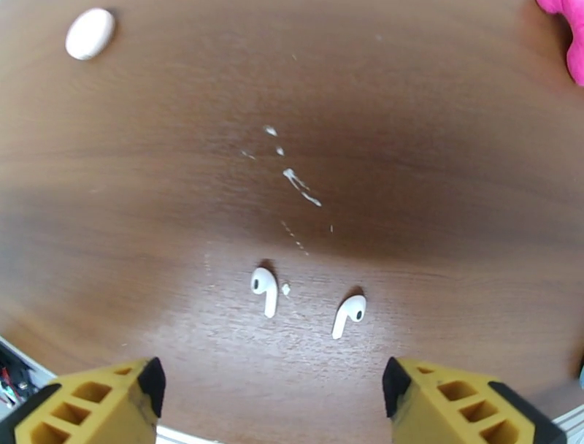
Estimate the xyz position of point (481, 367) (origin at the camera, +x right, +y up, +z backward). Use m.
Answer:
(0.154, -0.109, -0.173)

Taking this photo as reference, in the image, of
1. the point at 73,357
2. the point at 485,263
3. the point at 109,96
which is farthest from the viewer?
the point at 73,357

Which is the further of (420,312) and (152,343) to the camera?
(152,343)

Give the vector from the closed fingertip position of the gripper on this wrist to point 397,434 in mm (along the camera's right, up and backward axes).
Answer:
(36, -19, 15)

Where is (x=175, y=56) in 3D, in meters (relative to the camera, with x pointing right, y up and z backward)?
(-0.076, 0.122, -0.189)

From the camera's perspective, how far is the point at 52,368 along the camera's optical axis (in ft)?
0.749

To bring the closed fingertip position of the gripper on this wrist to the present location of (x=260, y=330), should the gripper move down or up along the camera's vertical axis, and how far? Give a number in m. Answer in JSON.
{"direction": "down", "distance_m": 0.020}

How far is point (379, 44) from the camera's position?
0.171 m

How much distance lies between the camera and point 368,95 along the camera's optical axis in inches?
6.88

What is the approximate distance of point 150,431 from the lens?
0.073 metres

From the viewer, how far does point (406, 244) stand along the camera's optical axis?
0.177m

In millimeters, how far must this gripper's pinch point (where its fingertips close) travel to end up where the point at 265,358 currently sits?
112

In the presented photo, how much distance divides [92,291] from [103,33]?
21.5 centimetres

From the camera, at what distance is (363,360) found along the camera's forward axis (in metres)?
0.185

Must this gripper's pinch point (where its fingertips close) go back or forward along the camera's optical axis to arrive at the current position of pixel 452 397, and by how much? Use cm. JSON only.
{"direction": "back", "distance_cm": 2.1}

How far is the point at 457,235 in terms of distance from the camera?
0.172 meters

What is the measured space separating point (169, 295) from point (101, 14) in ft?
0.800

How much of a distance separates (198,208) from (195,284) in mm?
50

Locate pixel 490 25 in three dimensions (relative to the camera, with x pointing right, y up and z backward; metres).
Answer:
(0.170, 0.160, -0.155)

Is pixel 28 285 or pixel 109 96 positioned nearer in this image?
pixel 109 96

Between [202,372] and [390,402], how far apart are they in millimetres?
157

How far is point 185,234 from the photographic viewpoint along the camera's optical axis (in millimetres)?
195

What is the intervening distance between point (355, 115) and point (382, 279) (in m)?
0.102

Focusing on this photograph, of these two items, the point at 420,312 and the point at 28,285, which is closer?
the point at 420,312

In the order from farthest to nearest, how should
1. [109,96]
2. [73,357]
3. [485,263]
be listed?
[73,357] > [109,96] > [485,263]

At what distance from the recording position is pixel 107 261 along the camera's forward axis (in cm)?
20.6

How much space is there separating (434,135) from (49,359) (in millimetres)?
405
